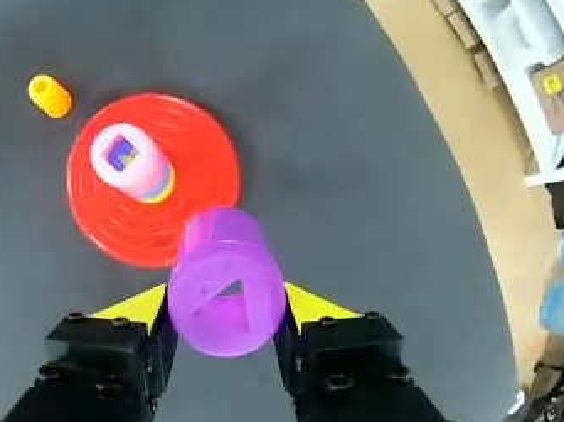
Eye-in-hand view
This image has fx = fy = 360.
The range from the camera to the spot at pixel (292,123) is 37.3 cm.
Comparing the spot at pixel (450,296) with the spot at pixel (275,131), the object at greater depth is the spot at pixel (450,296).
Comparing the spot at pixel (443,108) with the spot at pixel (63,41), the nearer to the camera is the spot at pixel (63,41).
Of the spot at pixel (167,130) and the spot at pixel (477,131), the one sitting further away is the spot at pixel (477,131).
